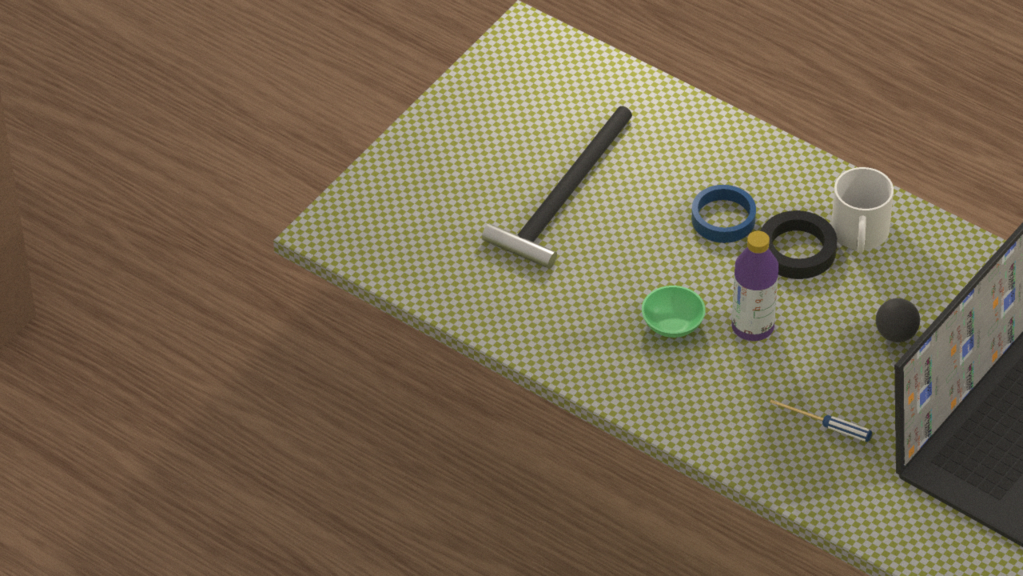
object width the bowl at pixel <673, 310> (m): 0.09
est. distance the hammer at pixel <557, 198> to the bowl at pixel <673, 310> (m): 0.26
